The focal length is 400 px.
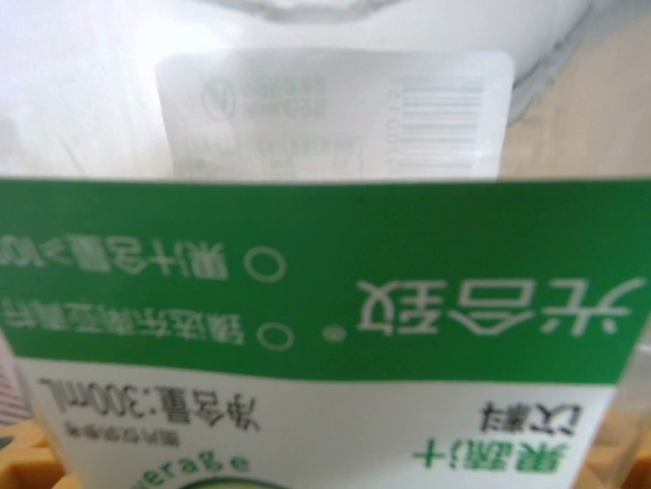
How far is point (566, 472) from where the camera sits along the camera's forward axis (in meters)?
0.051

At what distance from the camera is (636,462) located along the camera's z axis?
5.6 centimetres

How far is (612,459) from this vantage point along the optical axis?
58 millimetres
